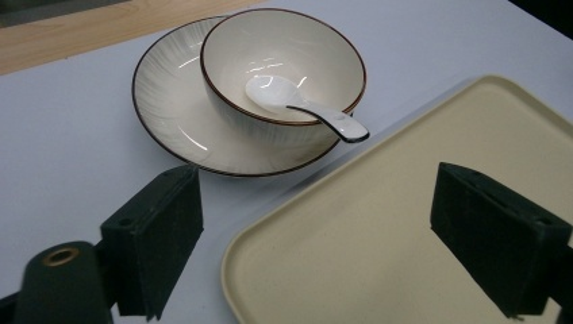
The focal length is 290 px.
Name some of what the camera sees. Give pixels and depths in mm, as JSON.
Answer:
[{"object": "plate", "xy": [162, 101], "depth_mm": 236}, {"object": "white spoon", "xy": [331, 119], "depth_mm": 165}, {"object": "bowl", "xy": [284, 41], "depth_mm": 234}]

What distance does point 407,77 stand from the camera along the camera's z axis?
0.323m

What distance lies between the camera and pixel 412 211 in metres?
0.234

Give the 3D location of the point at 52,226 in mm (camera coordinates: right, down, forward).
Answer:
(-152, 42, 189)

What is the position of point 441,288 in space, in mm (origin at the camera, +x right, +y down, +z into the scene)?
(110, 89, 204)

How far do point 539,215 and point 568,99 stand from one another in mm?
412

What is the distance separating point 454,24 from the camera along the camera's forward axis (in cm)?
40.0

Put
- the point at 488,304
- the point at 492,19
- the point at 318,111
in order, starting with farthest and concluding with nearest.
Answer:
the point at 492,19 → the point at 488,304 → the point at 318,111

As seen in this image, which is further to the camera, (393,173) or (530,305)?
(393,173)

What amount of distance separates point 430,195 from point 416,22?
262 mm

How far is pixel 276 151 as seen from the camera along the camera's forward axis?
231mm

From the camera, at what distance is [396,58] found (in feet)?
1.110

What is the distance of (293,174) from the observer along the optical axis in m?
0.236

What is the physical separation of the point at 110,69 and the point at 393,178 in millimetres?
272

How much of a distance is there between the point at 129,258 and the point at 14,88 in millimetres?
274

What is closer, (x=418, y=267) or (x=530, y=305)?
(x=530, y=305)

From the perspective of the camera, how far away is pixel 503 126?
11.96 inches

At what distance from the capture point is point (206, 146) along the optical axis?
0.230m
